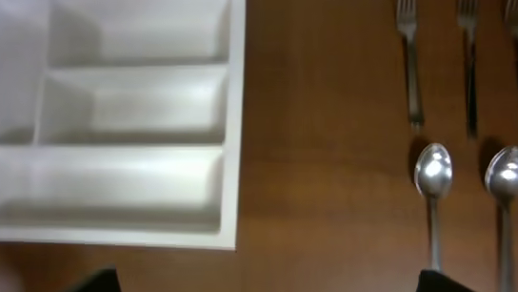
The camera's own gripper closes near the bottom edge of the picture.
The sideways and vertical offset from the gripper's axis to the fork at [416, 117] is 19 centimeters right and 3 centimeters down.
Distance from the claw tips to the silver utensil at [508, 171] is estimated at 38 centimeters.
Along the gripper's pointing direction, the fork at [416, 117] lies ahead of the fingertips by 31 centimeters.
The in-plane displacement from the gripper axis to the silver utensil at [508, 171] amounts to 28 centimeters right and 8 centimeters down.
